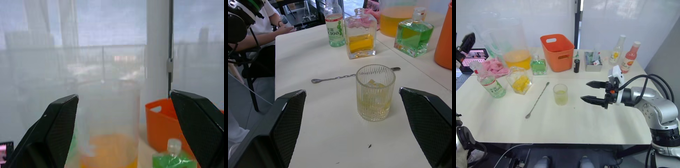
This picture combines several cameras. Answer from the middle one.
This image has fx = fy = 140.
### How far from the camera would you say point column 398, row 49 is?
46.4 centimeters

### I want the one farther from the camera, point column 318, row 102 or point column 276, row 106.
point column 318, row 102

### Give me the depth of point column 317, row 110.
31.0 centimeters

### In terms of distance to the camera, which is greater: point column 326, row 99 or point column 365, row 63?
point column 365, row 63

